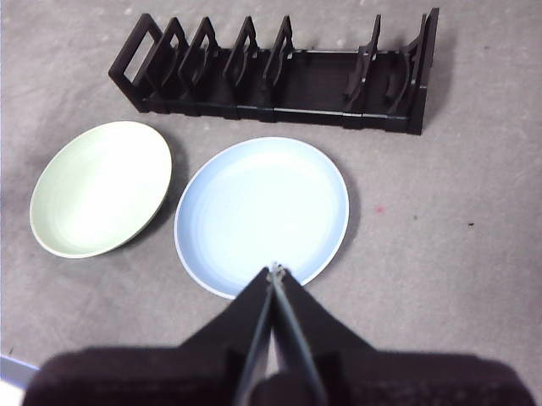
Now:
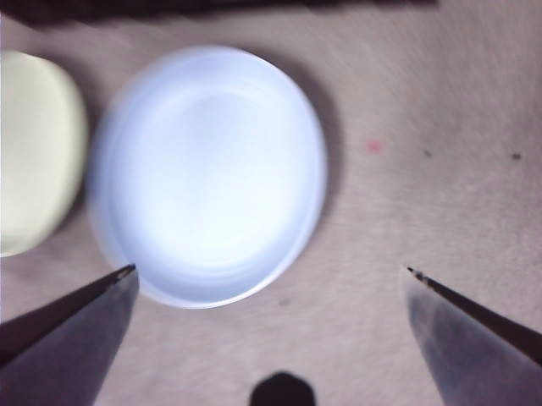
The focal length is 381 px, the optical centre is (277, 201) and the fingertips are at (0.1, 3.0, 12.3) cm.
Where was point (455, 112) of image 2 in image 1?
[432, 195]
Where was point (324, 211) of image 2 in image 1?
[344, 248]
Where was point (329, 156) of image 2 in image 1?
[350, 213]
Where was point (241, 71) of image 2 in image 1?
[296, 152]
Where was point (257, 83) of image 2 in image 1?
[305, 161]
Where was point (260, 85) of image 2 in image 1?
[307, 162]
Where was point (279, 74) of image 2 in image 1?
[322, 155]
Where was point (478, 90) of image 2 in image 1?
[446, 183]
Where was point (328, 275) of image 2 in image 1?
[343, 292]
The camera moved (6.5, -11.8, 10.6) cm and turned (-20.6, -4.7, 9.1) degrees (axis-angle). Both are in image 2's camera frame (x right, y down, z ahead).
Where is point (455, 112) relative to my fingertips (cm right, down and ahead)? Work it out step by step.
Same point in image 1: (432, 195)
Lens distortion: small
Corrected for the turn = (432, 195) rotated by (20.6, 4.7, -9.1) degrees = (471, 16)
Parallax in y = 16 - 112 = -96 px
Pixels from centre = 16 - 201 = -185 px
Depth = (focal length * move down - pixels from centre * move ahead) / parallax = (381 * (-11.8) - (-185) * 10.6) / (-96) = (-4495.8 - (-1961)) / (-96) = -2534.8 / (-96) = 26.4 cm
Right of the camera ~ 12.2 cm
Down from the camera ~ -6.1 cm
From the fingertips = (right, down, depth) - fingertips = (12.2, -6.1, 26.4) - (0.1, 3.0, 12.3) = (12.1, -9.1, 14.1) cm
Would the fingertips close on that exact spot? no
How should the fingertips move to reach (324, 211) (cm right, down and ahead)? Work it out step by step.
Same point in image 1: (344, 248)
Lens distortion: small
Corrected for the turn = (344, 248) rotated by (20.6, 4.7, -9.1) degrees = (375, 95)
Parallax in y = 95 - 211 = -116 px
Pixels from centre = 95 - 201 = -106 px
Depth = (focal length * move down - pixels from centre * move ahead) / parallax = (381 * (-11.8) - (-106) * 10.6) / (-116) = (-4495.8 - (-1123.6)) / (-116) = -3372.2 / (-116) = 29.1 cm
Right of the camera = (x - centre x) * depth / focal length = (324 - 277) * 29.1 / 381 = 3.6 cm
Down from the camera = (y - centre y) * depth / focal length = (211 - 201) * 29.1 / 381 = 0.8 cm
From the fingertips = (right, down, depth) - fingertips = (3.6, 0.8, 29.1) - (0.1, 3.0, 12.3) = (3.5, -2.2, 16.8) cm
Would the fingertips close on that exact spot? no
